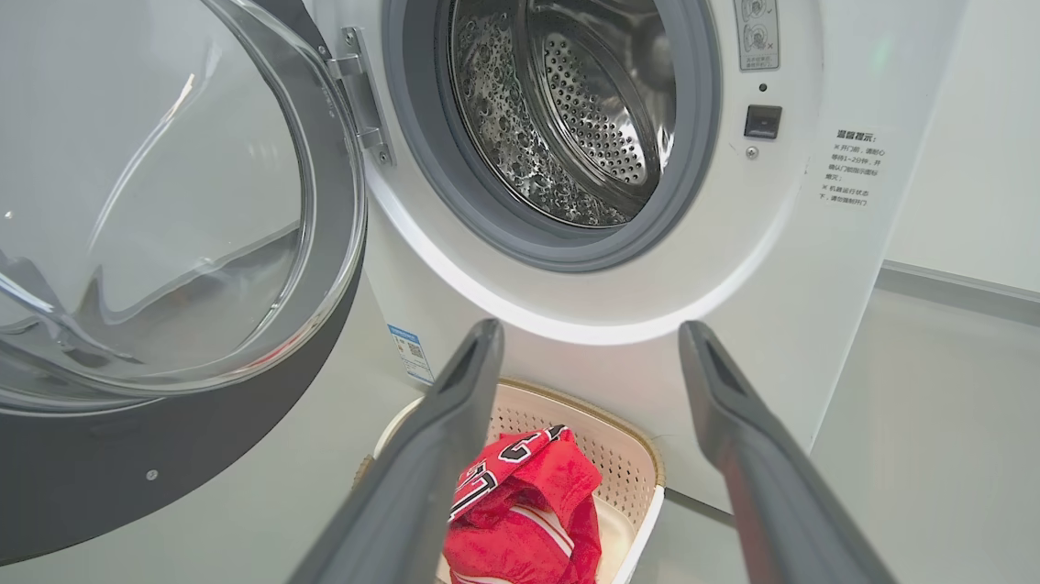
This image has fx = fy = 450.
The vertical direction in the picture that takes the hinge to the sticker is down.
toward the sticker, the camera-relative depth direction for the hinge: closer
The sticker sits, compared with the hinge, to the right in the photo.
